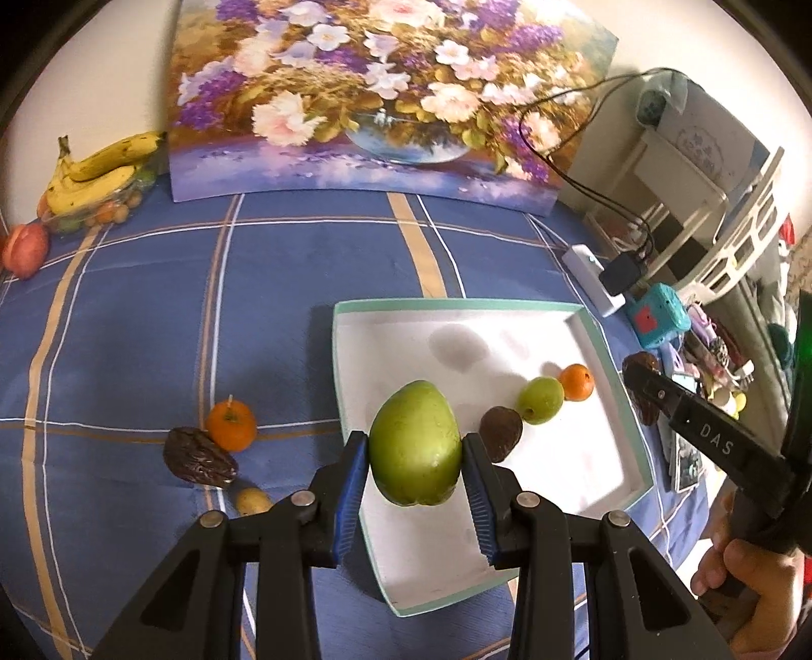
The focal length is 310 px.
(1) Is the white tray at column 599, row 355 found to the left or right of the small yellowish fruit at column 251, row 499 in this wrist-cam image?
Solution: Right.
(2) To reach the flower painting at column 375, row 96, which way would the small green fruit at column 540, row 399 need to slide across the image, right or left?
Solution: Left.
(3) What is the depth of the white tray at column 599, row 355 relative to the large green pear-shaped fruit at column 414, row 432, as seen from the camera: closer or farther?
Solution: Farther.
(4) Seen in the photo, is the small yellowish fruit at column 251, row 499 positioned left or right of the brown date at column 500, row 433?
Solution: Left.
